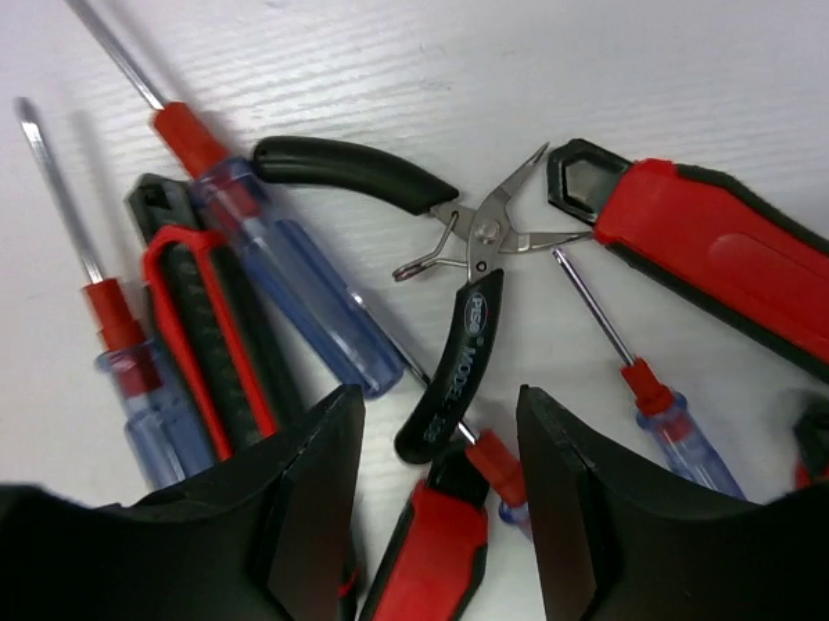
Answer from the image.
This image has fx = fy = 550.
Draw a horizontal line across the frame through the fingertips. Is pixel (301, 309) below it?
no

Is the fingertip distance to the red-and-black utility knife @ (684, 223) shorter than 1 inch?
no

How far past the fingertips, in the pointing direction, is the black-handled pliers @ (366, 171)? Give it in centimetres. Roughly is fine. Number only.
5

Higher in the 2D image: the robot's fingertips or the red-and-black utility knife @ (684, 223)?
the red-and-black utility knife @ (684, 223)

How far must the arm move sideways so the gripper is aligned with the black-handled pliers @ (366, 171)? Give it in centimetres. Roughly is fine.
2 to the left

